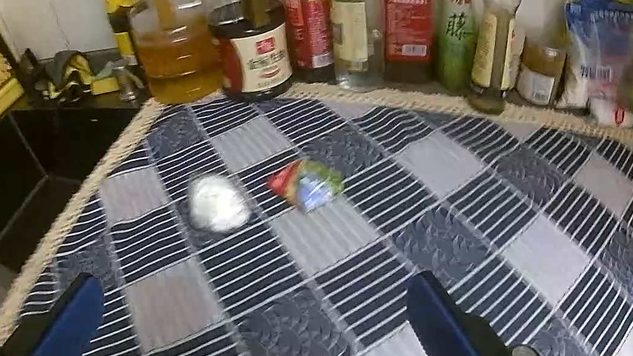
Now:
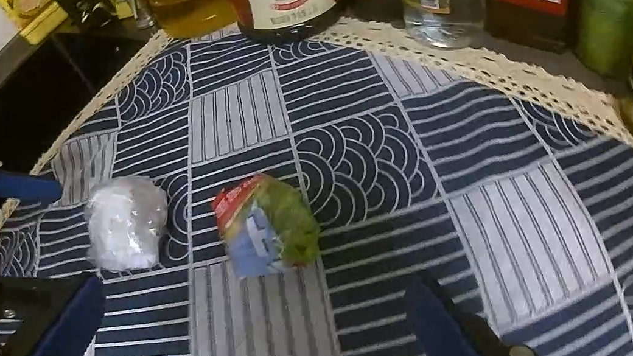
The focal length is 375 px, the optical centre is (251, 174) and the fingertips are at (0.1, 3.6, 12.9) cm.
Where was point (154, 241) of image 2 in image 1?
[248, 209]
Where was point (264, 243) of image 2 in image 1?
[318, 187]
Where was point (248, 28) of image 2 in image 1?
[236, 92]
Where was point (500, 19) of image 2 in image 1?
[392, 70]
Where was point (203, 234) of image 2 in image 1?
[267, 202]
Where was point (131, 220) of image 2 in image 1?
[234, 193]
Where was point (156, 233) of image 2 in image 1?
[247, 204]
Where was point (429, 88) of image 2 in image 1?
[362, 112]
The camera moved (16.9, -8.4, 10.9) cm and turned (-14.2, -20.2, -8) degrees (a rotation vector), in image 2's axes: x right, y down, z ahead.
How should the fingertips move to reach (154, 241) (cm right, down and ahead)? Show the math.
In image 1: (248, 209)
Lens distortion: small
With the camera's turn undone = (248, 209) rotated by (14.2, 20.2, 8) degrees = (388, 123)
Parallax in x = 388 - 154 = 234 px
Pixels from centre = 388 - 251 = 137 px
Depth = (focal length · move right - pixels from centre · move ahead) / parallax = (375 · 16.9 - 137 · 10.9) / 234 = (6337.5 - 1493.3) / 234 = 4844.2 / 234 = 20.7 cm
Right of the camera ≈ -5.5 cm
Down from the camera ≈ 3.9 cm
From the fingertips = (right, down, depth) - fingertips = (-5.5, 3.9, 20.7) - (0.1, 3.6, 12.9) = (-5.6, 0.3, 7.8) cm
Would closing now pinch that exact spot? no
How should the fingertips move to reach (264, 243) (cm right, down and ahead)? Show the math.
In image 1: (318, 187)
Lens distortion: small
With the camera's turn undone = (318, 187) rotated by (14.2, 20.2, 8) degrees = (478, 109)
Parallax in x = 478 - 264 = 214 px
Pixels from centre = 478 - 251 = 227 px
Depth = (focal length · move right - pixels from centre · move ahead) / parallax = (375 · 16.9 - 227 · 10.9) / 214 = (6337.5 - 2474.3) / 214 = 3863.2 / 214 = 18.1 cm
Right of the camera = (x - centre x) · depth / focal length = (264 - 251) · 18.1 / 375 = 0.6 cm
Down from the camera = (y - centre y) · depth / focal length = (243 - 174) · 18.1 / 375 = 3.3 cm
From the fingertips = (right, down, depth) - fingertips = (0.6, 3.3, 18.1) - (0.1, 3.6, 12.9) = (0.5, -0.3, 5.2) cm
Would closing now pinch that exact spot? no
